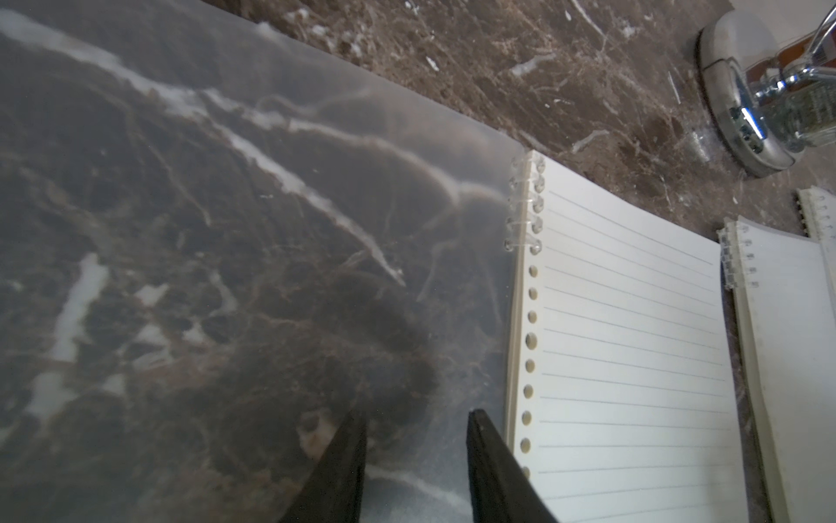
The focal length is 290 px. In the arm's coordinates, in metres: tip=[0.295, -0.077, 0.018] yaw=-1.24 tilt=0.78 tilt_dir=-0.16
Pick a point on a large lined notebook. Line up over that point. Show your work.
Large lined notebook: pixel (622, 433)
Spot straight below the gripper: (401, 417)
Offset right in the picture ~ 0.116 m
Offset up in the picture ~ -0.020 m
Picture right, in the arm's axes = (cos(yaw), sin(yaw)) = (cos(-1.24), sin(-1.24)) = (0.325, -0.946)
Picture up, in the arm's axes = (-sin(yaw), cos(yaw)) = (0.946, 0.325)
Move = offset right * picture right + offset up * picture up = 0.116 * (0.325, -0.946) + (-0.020) * (0.946, 0.325) = (0.019, -0.116) m
New position = tip + move = (0.295, -0.077) + (0.019, -0.116) = (0.314, -0.193) m
Length of the move = sqrt(0.019**2 + (-0.116)**2) = 0.118 m
Lined up before the move (within 0.02 m)? 0.118 >= 0.02, so no
